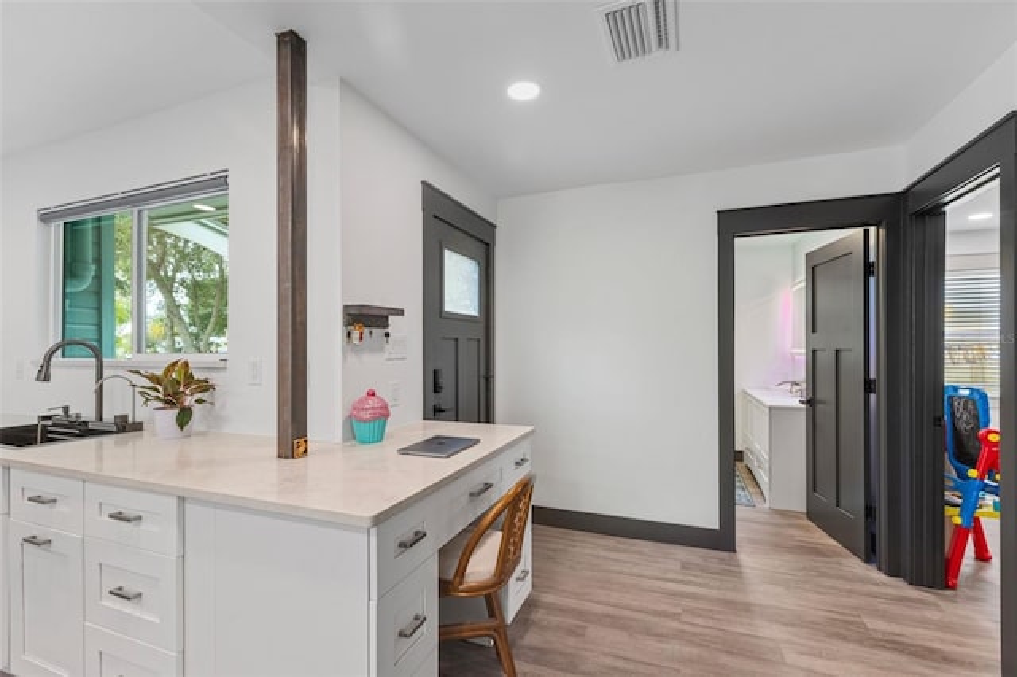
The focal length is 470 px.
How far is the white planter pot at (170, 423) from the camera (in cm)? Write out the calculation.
Endpoints: (152, 423), (193, 423)
True size: about 18.0 cm
Size in pixels = 193 - 152 = 41 px
Depth = focal length * true size / size in pixels = 470 * 18.0 / 41 = 206.3 cm
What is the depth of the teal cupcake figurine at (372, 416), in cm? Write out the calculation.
Endpoints: (369, 388), (369, 444)
True size: about 23.2 cm
Size in pixels = 444 - 388 = 56 px
Depth = focal length * true size / size in pixels = 470 * 23.2 / 56 = 194.7 cm
